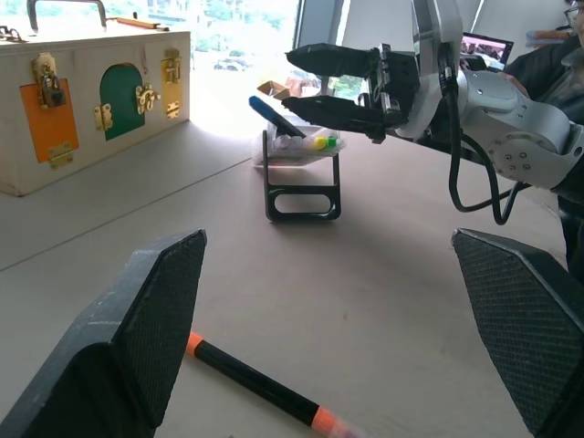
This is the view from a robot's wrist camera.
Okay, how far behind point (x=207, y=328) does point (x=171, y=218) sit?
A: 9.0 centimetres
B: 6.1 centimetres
A
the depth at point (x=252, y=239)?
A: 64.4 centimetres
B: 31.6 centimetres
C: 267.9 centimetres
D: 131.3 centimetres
B
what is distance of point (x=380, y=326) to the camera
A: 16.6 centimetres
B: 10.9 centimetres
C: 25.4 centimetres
C
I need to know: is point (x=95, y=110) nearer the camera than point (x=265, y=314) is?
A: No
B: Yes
A
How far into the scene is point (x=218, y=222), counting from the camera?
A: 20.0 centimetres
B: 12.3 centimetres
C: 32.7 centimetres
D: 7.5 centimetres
C
